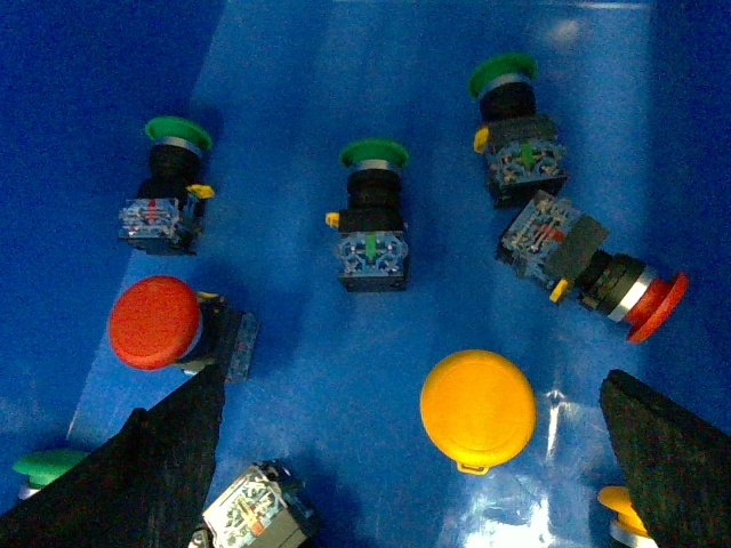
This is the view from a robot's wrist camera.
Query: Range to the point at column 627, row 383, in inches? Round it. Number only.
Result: 4
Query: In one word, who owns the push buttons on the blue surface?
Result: Unknown
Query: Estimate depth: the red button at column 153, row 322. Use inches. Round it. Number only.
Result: 7
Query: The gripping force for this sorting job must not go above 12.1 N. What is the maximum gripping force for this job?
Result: The maximum gripping force is 12.1 N.
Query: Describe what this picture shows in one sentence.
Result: Several push-button switches with green, red and yellow-orange caps lie scattered on a blue surface, with two dark gripper fingers reaching in from the lower edges.
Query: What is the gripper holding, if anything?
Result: The gripper does not appear to be holding anything.
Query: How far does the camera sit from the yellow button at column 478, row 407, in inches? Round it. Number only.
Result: 6
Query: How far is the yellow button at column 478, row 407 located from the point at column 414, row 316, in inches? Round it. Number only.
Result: 3
